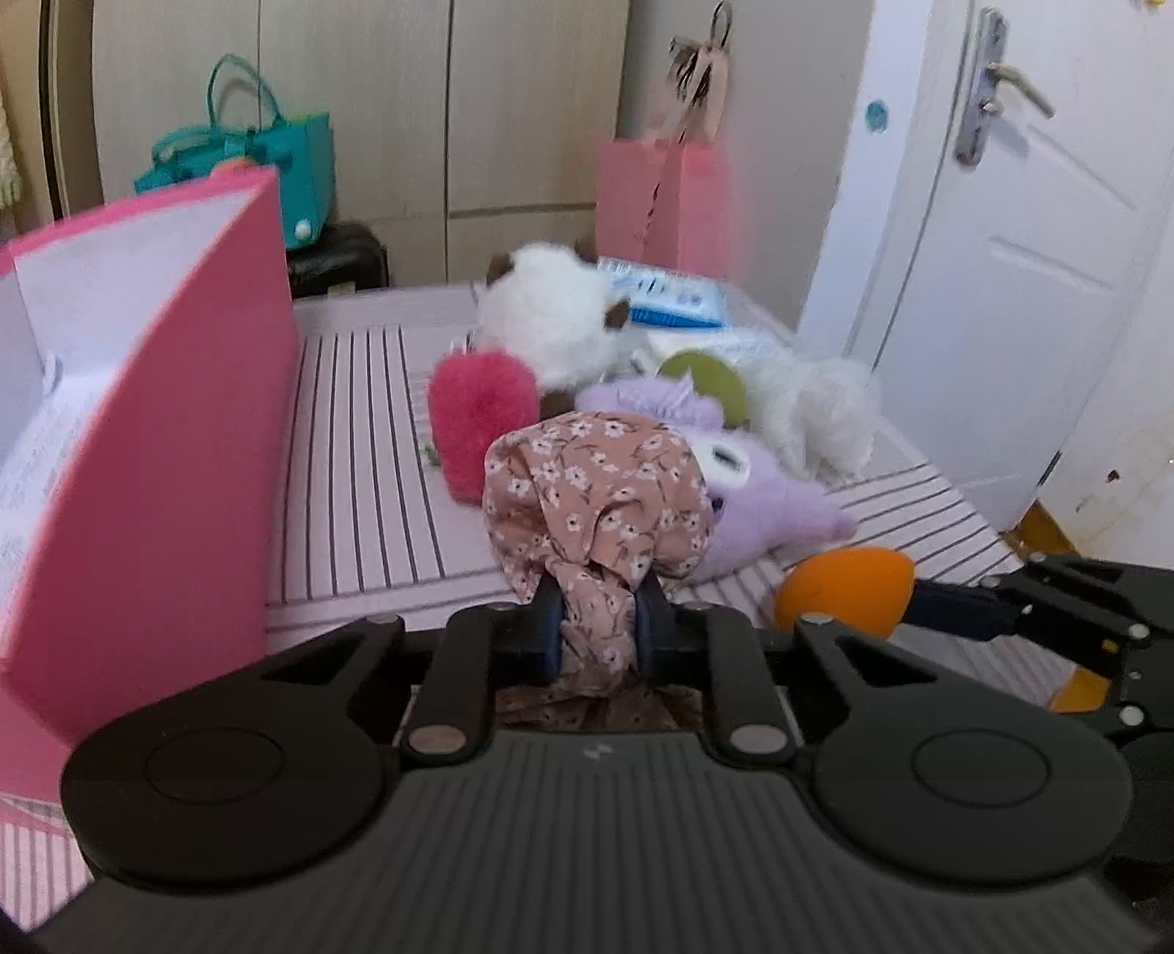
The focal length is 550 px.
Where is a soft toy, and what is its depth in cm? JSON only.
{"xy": [548, 306], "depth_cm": 23.6}
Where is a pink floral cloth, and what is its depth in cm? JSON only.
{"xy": [601, 501], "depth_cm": 14.3}
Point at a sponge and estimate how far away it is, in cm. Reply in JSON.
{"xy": [862, 588], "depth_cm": 15.2}
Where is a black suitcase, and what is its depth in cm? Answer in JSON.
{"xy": [348, 260], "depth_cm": 75.6}
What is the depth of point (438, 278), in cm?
104.4
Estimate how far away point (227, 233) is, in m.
0.147
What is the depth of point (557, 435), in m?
0.158
